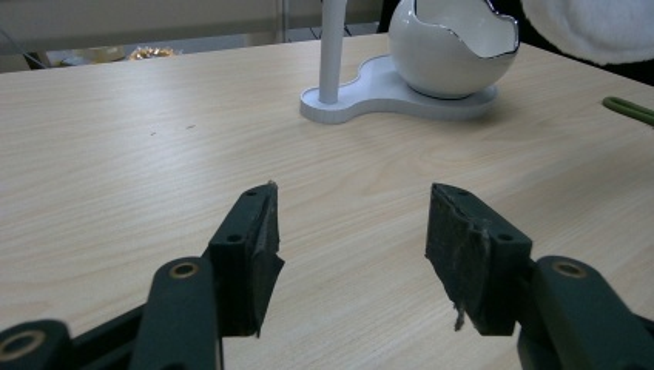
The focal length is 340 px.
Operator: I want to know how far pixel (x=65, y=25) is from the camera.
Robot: about 119.8 centimeters
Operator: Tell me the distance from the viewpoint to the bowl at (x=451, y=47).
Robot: about 30.6 centimeters
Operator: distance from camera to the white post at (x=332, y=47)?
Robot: about 30.4 centimeters
